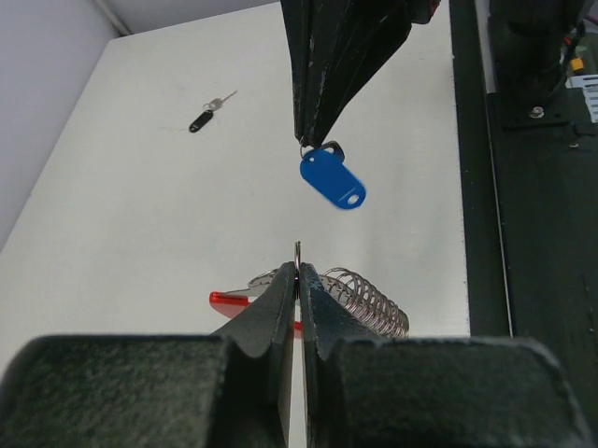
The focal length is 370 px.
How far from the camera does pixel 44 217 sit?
0.60m

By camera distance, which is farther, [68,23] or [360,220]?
[68,23]

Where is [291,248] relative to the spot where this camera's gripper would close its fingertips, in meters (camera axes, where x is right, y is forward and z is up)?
(-0.009, 0.288, -0.005)

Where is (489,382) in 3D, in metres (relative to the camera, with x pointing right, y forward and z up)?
(0.016, 0.032, -0.013)

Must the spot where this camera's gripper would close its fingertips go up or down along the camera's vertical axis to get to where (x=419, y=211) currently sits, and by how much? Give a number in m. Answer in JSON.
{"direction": "up", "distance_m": 0.038}

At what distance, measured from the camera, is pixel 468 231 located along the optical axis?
0.39 meters

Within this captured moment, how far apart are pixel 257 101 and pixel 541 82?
38.0 cm

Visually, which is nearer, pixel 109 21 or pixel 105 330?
pixel 105 330

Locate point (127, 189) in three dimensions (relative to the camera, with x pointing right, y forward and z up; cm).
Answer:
(-27.0, 56.8, 6.4)

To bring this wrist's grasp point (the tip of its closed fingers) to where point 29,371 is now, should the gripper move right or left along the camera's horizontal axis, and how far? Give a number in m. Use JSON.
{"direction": "left", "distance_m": 0.023}

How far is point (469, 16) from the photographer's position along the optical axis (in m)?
0.52

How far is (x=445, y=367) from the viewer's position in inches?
1.28

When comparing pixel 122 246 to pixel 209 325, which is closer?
pixel 209 325

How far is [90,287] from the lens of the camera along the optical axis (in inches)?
19.78

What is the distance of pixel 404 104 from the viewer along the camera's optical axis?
0.48 m

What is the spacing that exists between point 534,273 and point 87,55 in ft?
2.89

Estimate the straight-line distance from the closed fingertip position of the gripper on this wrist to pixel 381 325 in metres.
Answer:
0.08

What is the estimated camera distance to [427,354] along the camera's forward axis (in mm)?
33

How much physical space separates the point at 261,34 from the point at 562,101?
0.48 meters

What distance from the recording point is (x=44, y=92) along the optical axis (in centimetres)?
66.7

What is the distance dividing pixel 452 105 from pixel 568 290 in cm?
25.5

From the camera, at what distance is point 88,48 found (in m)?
0.76

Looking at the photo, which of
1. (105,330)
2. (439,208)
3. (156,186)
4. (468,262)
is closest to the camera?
(468,262)

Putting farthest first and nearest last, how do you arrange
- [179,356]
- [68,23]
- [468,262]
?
[68,23]
[468,262]
[179,356]

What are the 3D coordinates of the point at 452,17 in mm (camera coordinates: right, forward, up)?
(222, 531, 311)

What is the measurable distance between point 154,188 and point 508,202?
0.47 metres

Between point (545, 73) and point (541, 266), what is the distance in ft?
0.76
